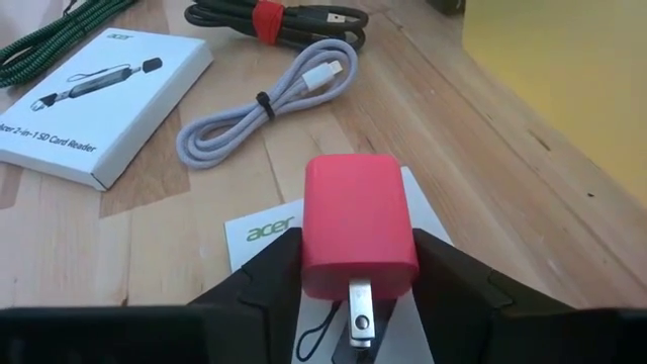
> the point at 625,255 further from lens than the pink charger near 359,241
True or false?
true
> If you stretched a string from the pink charger near 359,241 straight to the point at 568,30, how long would it be? Round it.
15 cm
> If I'm looking through this camera, how far away is the point at 92,150? Round it.
17 cm
